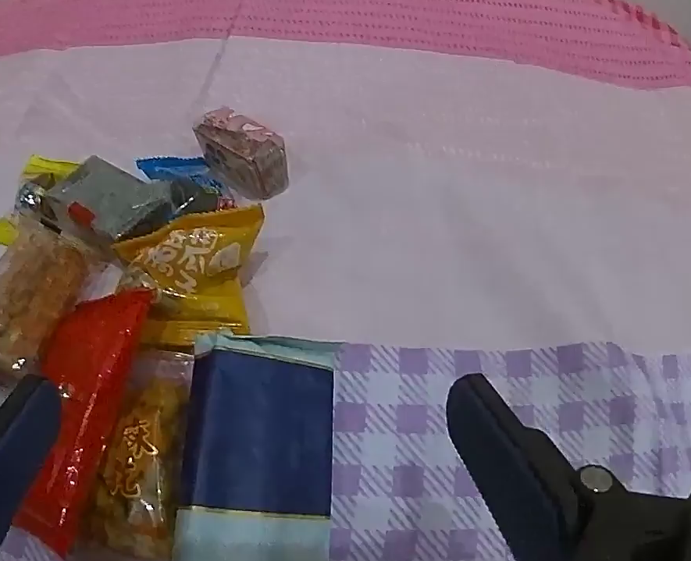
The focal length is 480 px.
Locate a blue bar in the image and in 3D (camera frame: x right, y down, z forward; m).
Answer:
(258,484), at (-0.027, 0.070, 0.151)

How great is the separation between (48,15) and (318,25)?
10.96 inches

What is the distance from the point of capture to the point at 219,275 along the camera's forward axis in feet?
0.649

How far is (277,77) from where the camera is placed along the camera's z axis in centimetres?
30.3

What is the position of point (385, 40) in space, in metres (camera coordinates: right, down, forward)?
(0.037, -0.184, 0.342)

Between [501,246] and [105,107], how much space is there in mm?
264

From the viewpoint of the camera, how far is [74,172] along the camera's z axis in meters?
0.215

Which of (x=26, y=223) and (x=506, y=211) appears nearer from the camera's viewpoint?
(x=26, y=223)

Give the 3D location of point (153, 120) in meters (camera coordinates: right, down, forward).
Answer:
(-0.119, -0.101, 0.275)

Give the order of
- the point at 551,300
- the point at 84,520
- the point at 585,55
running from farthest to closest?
the point at 585,55 > the point at 551,300 > the point at 84,520

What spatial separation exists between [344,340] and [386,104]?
165mm

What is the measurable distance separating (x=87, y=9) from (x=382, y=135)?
325 mm

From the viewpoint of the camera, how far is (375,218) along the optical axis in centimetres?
24.4

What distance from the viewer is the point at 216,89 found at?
29.4 centimetres

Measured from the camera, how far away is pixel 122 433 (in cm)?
15.5

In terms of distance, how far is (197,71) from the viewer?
1.001 feet

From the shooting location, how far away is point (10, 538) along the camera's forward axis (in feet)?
0.462

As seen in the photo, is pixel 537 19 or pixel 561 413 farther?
pixel 537 19
